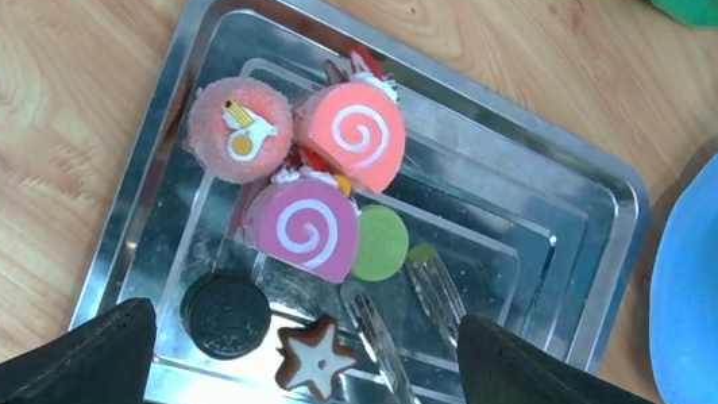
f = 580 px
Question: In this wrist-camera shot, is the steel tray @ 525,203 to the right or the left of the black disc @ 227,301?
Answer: right

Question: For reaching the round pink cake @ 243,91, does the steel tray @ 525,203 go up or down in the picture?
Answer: up

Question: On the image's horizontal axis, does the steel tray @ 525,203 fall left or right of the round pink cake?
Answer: right

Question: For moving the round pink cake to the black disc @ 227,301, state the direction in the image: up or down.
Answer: down

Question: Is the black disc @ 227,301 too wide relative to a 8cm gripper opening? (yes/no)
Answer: no

